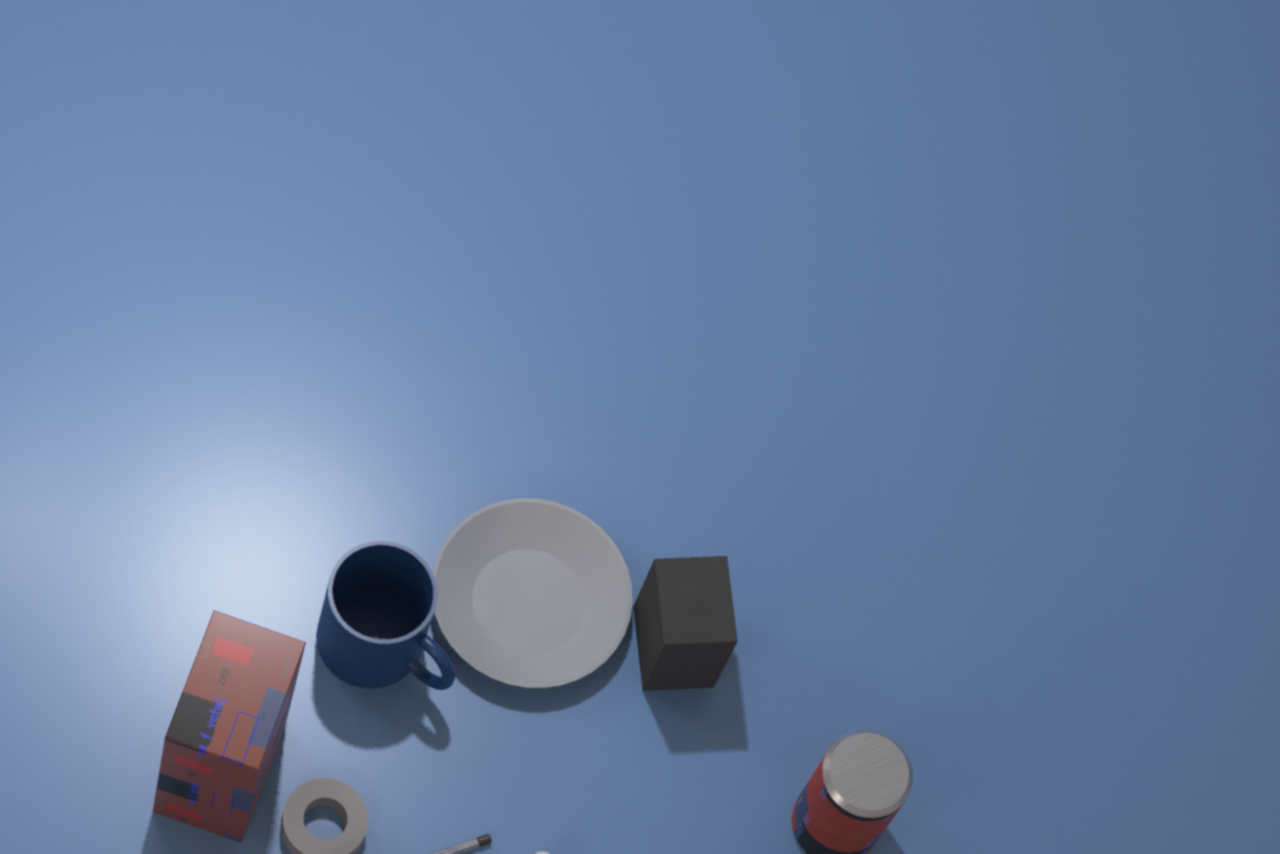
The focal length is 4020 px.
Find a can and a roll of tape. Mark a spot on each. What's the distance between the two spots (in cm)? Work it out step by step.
Can: pixel (852, 794), depth ≈ 285.4 cm
Roll of tape: pixel (333, 799), depth ≈ 289.9 cm
Gap in the image plane ≈ 37.2 cm
Depth gap = 289.9 - 285.4 = 4.5 cm
Distance = √(gap in the image plane² + depth gap²) = √(37.2² + 4.5²) = 37.5 cm
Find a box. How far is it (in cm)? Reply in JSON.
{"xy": [684, 623], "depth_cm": 291.1}
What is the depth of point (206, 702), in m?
2.758
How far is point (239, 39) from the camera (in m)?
3.156
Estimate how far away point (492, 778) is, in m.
2.944
